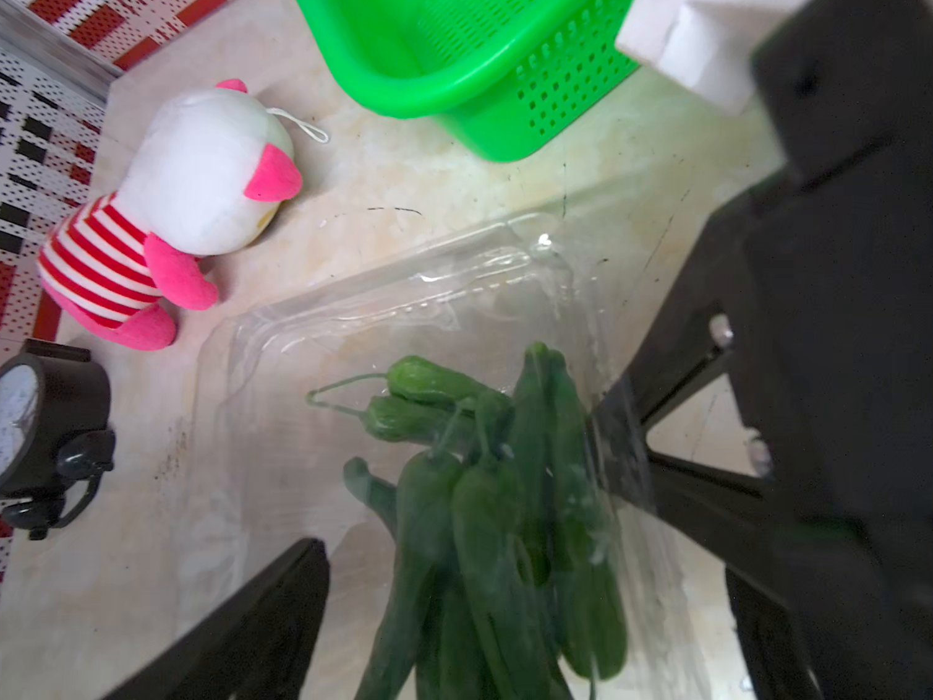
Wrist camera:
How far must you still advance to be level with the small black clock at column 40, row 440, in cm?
17.6 cm
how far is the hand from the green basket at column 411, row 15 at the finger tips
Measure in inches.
15.0 in
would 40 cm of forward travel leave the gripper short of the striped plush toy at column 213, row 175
no
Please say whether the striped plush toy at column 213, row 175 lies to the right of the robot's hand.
no
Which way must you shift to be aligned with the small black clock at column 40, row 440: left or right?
left
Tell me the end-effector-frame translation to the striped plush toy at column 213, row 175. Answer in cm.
left 19.8 cm, up 4.7 cm and forward 21.6 cm
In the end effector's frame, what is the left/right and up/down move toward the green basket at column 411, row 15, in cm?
left 8.9 cm and up 14.4 cm
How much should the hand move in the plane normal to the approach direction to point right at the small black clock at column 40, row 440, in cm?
left 35.6 cm and down 12.2 cm
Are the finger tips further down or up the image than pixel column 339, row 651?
up
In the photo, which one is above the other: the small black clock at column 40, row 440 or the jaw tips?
the small black clock at column 40, row 440
